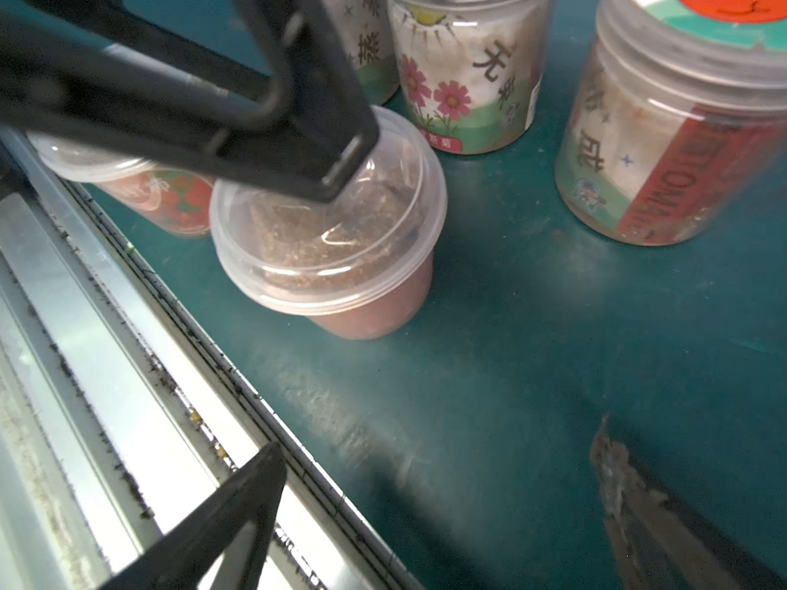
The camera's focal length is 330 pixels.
Relative to the gripper's fingertips, the strawberry-print cup at (168, 200) is positioned 13.1cm left, 4.8cm up and 9.5cm forward.
Horizontally, the metal rail at (91, 383) is offset from the gripper to the left.
Measured from the camera, the metal rail at (91, 383) is 16.1cm away.
